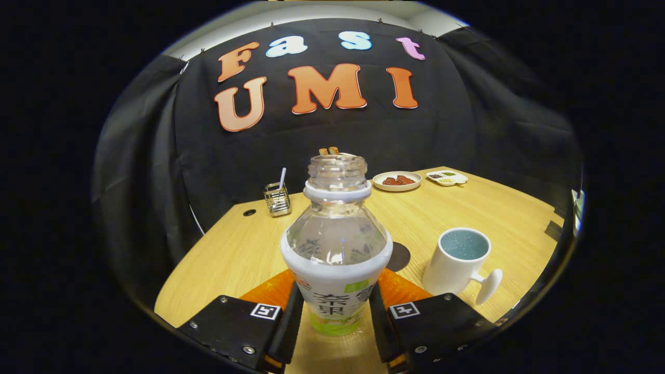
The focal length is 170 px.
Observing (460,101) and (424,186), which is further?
(460,101)

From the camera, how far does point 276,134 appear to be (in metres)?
0.669

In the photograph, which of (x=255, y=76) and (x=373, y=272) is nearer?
(x=373, y=272)

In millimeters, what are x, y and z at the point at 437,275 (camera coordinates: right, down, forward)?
(130, 121, 169)

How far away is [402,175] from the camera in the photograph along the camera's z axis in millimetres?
664

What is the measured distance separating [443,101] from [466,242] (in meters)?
1.033

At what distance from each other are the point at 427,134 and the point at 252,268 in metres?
1.009

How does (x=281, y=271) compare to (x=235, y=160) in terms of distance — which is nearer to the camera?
(x=281, y=271)

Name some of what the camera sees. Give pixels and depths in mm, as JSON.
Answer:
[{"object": "small metal holder", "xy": [277, 198], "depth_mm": 514}, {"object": "white cup", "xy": [459, 262], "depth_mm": 143}, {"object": "divided white dish", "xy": [447, 177], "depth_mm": 586}, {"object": "dark round coaster", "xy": [400, 256], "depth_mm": 277}, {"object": "table", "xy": [234, 254], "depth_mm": 329}, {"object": "orange mat", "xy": [270, 291], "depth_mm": 92}]

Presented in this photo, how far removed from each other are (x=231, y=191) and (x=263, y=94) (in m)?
0.547

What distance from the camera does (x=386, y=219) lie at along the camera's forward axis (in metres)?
0.402

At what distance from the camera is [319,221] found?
8.3cm

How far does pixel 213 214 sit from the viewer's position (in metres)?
0.716

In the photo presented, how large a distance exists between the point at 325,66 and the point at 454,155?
3.119 feet

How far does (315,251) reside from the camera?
0.253ft

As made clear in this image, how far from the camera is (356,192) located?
7.8 cm

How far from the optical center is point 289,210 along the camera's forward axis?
50.6 cm

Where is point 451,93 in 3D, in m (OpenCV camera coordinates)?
(0.752, -0.756, 0.730)
